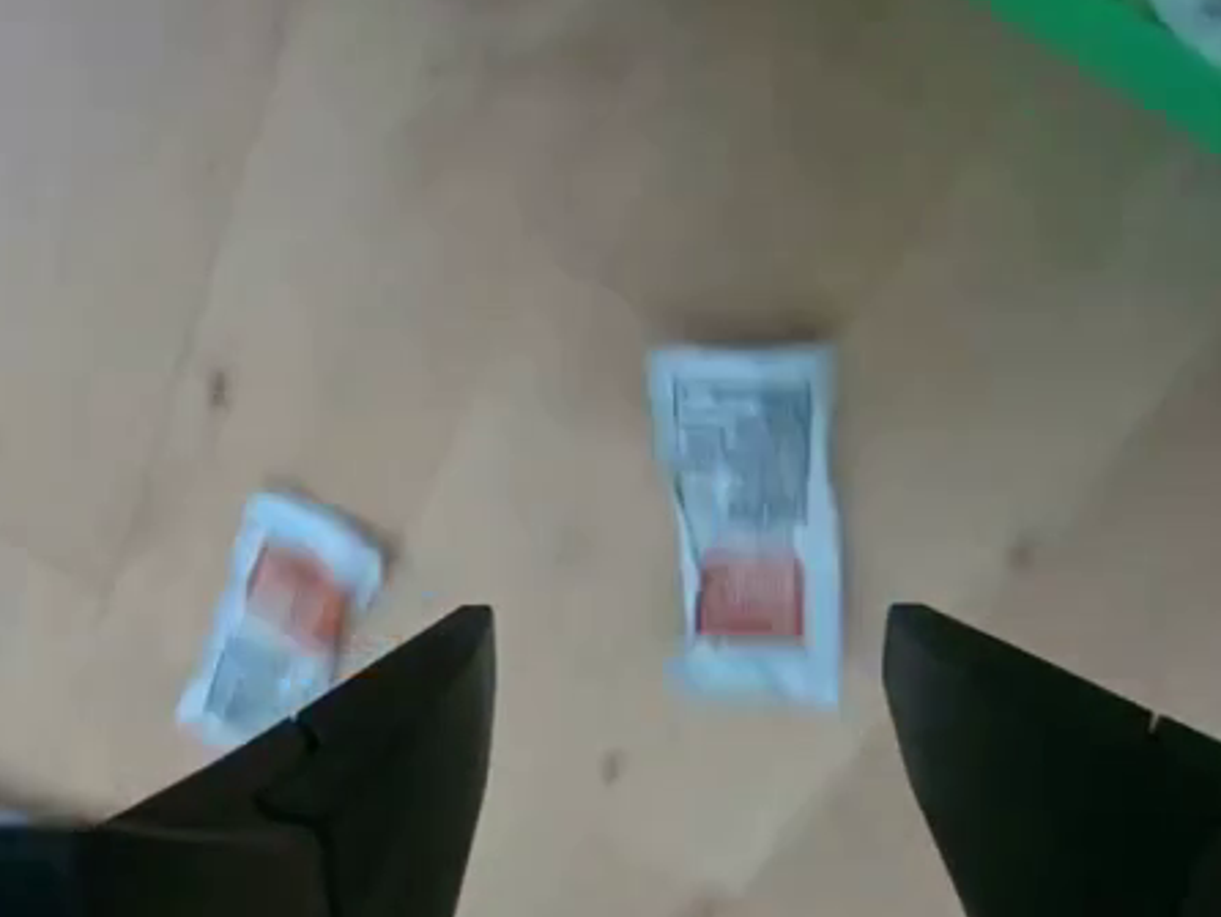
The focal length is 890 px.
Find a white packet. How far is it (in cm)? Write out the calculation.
Position in the image: (740, 401)
Edges: (679, 529), (835, 524)
Apparent size = sqrt((835 - 679)**2 + (529 - 524)**2) = 156 px
Physical size ~ 2.5 cm
Depth = focal length * physical size / apparent size = 890 * 2.5 / 156 = 14.3 cm
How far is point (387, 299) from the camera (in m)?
0.141
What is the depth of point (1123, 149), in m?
0.118
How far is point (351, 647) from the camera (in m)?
0.168
